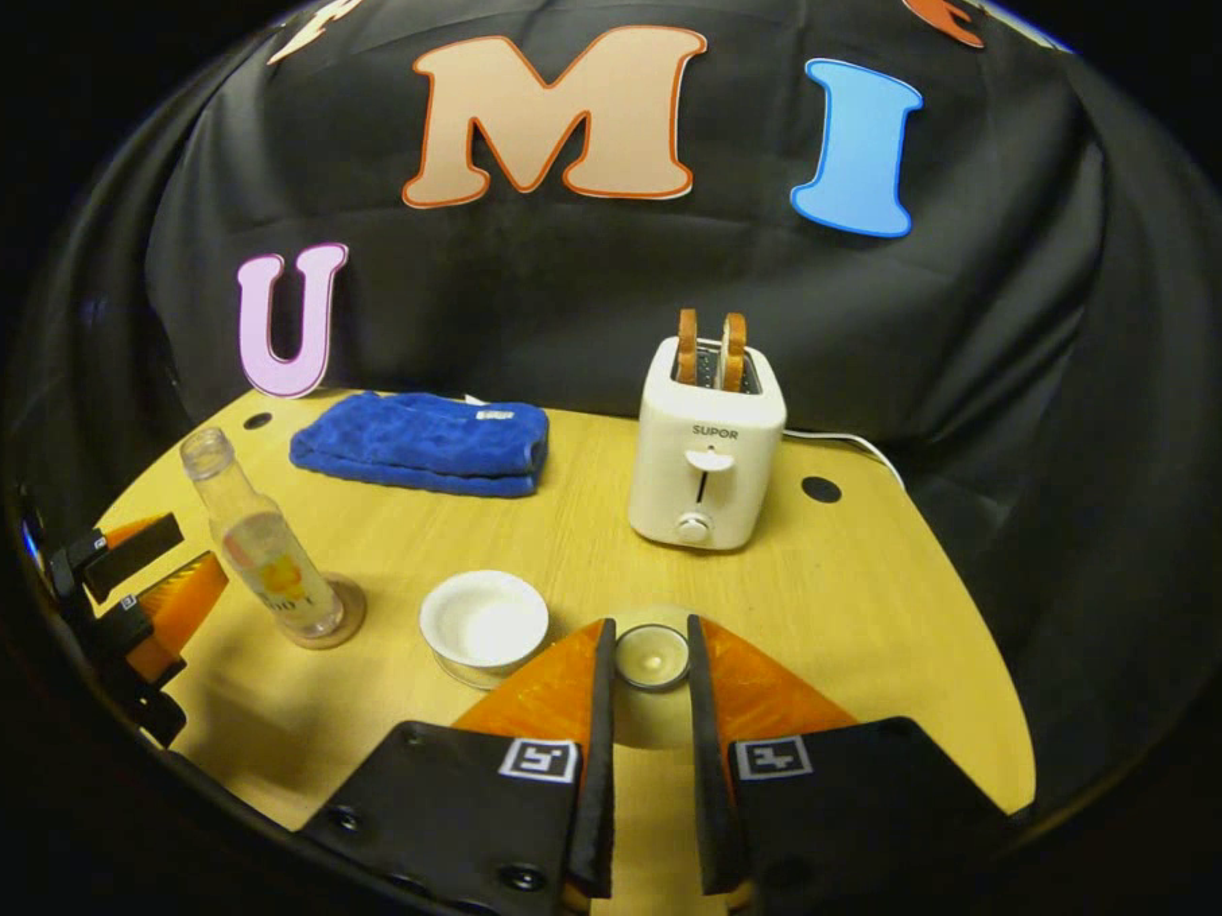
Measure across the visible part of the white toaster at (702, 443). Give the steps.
Physical size ≈ 11.5 cm
Endpoints: (638, 433), (774, 456)
Apparent size = √((774 − 638)² + (456 − 433)²) = 138 px
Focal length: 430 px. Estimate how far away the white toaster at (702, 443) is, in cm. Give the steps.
Depth = focal length × physical size ÷ apparent size = 430 × 11.5 ÷ 138 = 35.8 cm
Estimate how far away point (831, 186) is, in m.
0.412
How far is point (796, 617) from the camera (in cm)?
34.1
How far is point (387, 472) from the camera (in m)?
0.441
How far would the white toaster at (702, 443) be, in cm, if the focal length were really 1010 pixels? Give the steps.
Depth = focal length × physical size ÷ apparent size = 1010 × 11.5 ÷ 138 = 84.2 cm
